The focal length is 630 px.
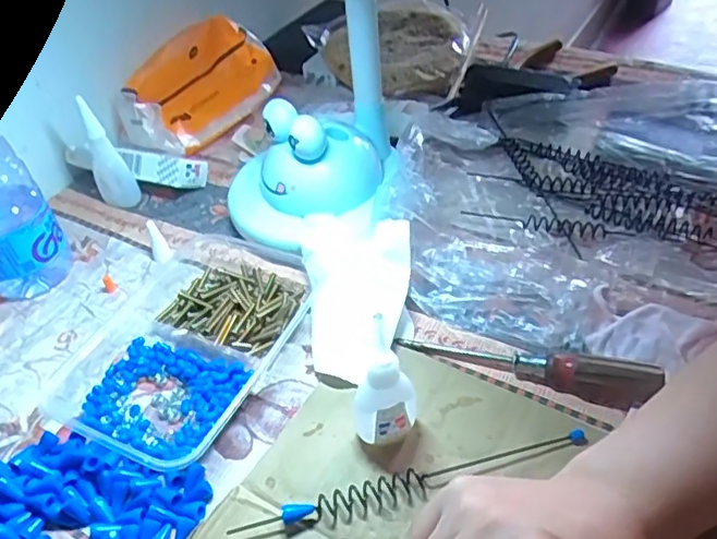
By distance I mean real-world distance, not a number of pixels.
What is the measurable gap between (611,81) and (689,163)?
20.9cm

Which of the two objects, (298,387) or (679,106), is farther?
(679,106)

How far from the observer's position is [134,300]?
1.522 ft

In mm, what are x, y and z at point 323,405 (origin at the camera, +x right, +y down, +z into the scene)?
(-21, 81, 377)

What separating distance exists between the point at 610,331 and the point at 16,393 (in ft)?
1.242

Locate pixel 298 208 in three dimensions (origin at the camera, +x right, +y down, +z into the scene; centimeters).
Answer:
(-4.5, -4.5, 46.8)

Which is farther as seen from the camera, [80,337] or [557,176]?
[557,176]

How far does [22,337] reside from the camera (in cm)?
44.5

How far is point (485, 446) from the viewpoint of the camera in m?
0.349

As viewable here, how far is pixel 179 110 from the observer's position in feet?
2.052

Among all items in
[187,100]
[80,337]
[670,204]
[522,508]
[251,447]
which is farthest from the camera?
[187,100]

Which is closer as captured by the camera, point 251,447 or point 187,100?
point 251,447

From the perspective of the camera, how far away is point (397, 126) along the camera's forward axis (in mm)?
558

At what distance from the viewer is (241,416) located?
378 mm

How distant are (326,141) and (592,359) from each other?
0.768 ft

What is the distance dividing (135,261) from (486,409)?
294 mm

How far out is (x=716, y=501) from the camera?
279 mm

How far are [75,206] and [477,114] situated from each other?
1.223 feet

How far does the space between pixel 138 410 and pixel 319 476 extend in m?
0.121

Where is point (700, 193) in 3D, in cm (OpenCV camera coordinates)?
(26.5, -5.9, 49.1)

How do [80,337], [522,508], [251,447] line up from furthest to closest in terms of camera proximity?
[80,337] > [251,447] > [522,508]

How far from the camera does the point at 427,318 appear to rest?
1.386ft

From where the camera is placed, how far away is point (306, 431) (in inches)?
14.34
